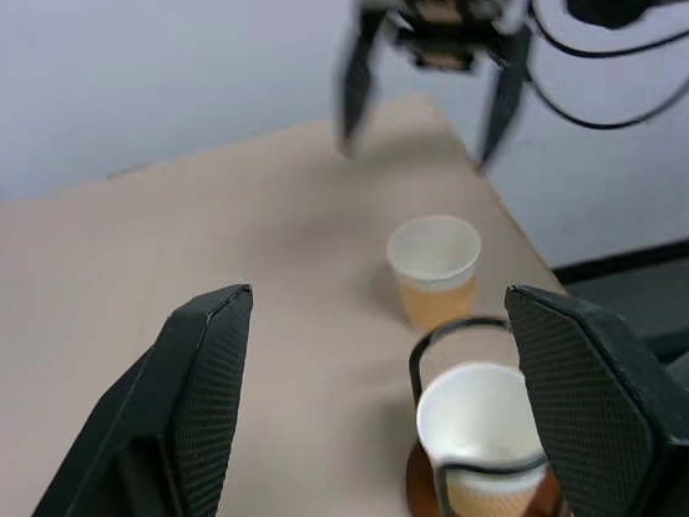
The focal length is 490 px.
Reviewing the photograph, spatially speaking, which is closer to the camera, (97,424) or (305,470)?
(97,424)

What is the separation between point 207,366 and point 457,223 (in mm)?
344

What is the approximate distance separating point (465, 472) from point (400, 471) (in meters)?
0.12

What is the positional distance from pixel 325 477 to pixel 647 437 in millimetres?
322

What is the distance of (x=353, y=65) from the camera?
0.872 feet

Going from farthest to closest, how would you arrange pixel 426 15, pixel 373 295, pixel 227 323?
pixel 373 295 > pixel 426 15 > pixel 227 323

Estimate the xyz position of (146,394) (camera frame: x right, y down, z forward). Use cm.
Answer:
(-2.6, 1.8, 6.3)

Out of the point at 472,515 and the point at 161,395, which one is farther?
the point at 472,515

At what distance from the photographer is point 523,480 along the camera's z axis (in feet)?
0.76

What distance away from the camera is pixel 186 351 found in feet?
0.23

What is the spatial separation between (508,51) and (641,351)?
0.22 m

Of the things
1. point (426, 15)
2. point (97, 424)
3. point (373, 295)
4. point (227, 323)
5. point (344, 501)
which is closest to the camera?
point (97, 424)

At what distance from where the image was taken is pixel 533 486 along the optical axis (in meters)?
0.25

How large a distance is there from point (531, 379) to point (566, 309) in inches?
0.81

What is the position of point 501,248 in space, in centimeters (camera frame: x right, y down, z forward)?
(15.0, -0.9, 47.3)

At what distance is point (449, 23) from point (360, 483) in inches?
11.64

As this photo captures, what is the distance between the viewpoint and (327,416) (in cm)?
38.2

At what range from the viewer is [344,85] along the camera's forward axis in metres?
0.27

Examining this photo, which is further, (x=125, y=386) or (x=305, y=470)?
(x=305, y=470)

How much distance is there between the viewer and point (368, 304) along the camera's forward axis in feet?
1.49

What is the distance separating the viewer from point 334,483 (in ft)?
1.13

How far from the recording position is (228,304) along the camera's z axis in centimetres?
8.7

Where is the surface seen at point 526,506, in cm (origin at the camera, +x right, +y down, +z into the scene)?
(10.3, 14.1, 27.9)
